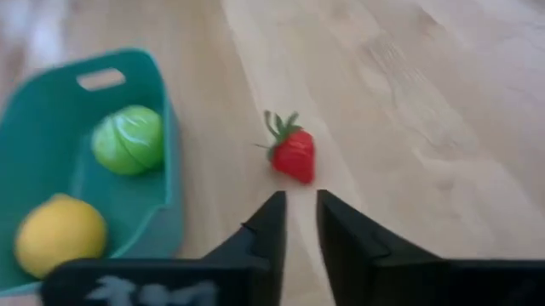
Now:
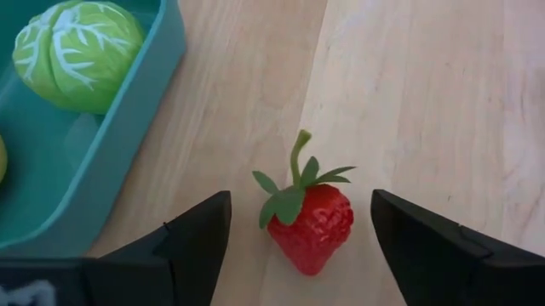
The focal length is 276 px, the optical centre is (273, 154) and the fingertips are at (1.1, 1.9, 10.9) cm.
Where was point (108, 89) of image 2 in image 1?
[157, 145]
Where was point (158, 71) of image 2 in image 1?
[175, 131]
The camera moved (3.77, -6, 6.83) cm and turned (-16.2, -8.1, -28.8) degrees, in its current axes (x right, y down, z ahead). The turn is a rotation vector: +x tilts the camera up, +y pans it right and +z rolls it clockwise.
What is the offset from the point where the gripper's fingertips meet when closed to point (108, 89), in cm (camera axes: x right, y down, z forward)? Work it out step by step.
In image 1: (157, 145)
Lens distortion: small
Corrected for the turn = (157, 145) rotated by (16.2, 8.1, 28.8) degrees = (231, 21)
Disparity in x = 231 - 108 = 123 px
Pixels from centre = 231 - 273 = -42 px
Depth = (focal length * move right - pixels from centre * move ahead) / disparity = (276 * 3.77 - (-42) * 6.83) / 123 = (1040.52 - (-286.86)) / 123 = 1327.38 / 123 = 10.8 cm
Right of the camera = (x - centre x) * depth / focal length = (108 - 273) * 10.8 / 276 = -6.5 cm
Down from the camera = (y - centre y) * depth / focal length = (89 - 154) * 10.8 / 276 = -2.5 cm
Offset = (right, down, depth) - fingertips = (-6.5, -2.5, 10.8) - (1.1, 1.9, 10.9) = (-7.6, -4.4, -0.1) cm
Is that point where the fingertips would close? no
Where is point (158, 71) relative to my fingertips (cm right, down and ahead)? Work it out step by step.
In image 1: (175, 131)
Lens distortion: small
Corrected for the turn = (175, 131) rotated by (16.2, 8.1, 28.8) degrees = (253, 15)
Disparity in x = 253 - 158 = 95 px
Pixels from centre = 253 - 273 = -20 px
Depth = (focal length * move right - pixels from centre * move ahead) / disparity = (276 * 3.77 - (-20) * 6.83) / 95 = (1040.52 - (-136.6)) / 95 = 1177.12 / 95 = 12.4 cm
Right of the camera = (x - centre x) * depth / focal length = (158 - 273) * 12.4 / 276 = -5.2 cm
Down from the camera = (y - centre y) * depth / focal length = (71 - 154) * 12.4 / 276 = -3.7 cm
Offset = (right, down, depth) - fingertips = (-5.2, -3.7, 12.4) - (1.1, 1.9, 10.9) = (-6.3, -5.6, 1.5) cm
Is that point where the fingertips would close? no
